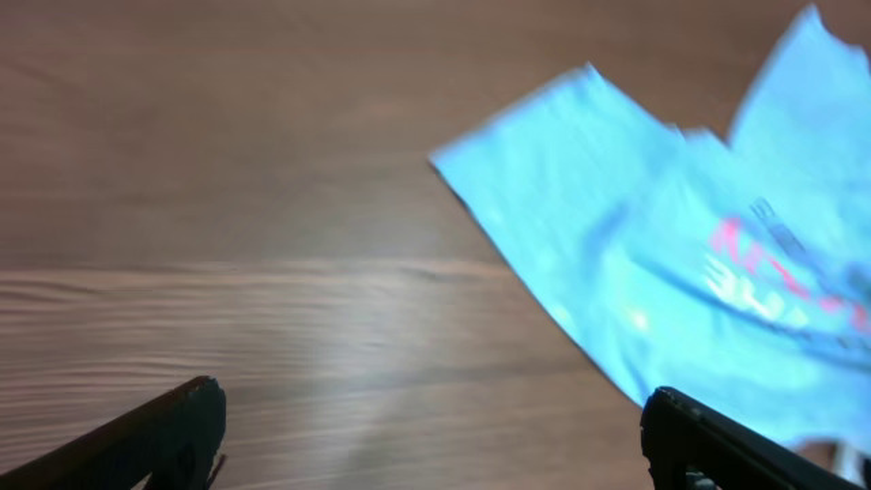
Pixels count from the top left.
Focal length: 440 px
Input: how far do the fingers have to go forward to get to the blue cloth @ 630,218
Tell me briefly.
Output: The approach-axis offset between the TCP and the blue cloth @ 630,218 is 26.8 centimetres.
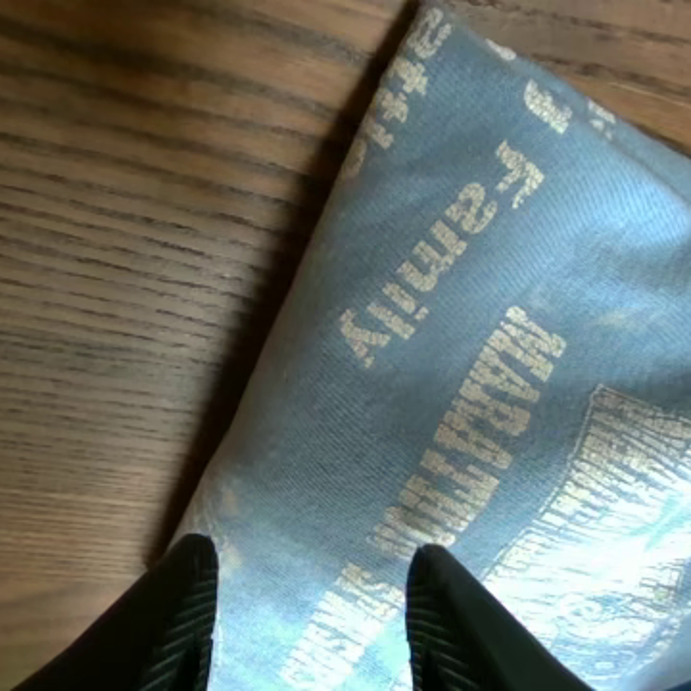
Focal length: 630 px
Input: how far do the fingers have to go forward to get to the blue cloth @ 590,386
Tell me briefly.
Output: The approach-axis offset between the TCP and the blue cloth @ 590,386 is 2.7 centimetres.
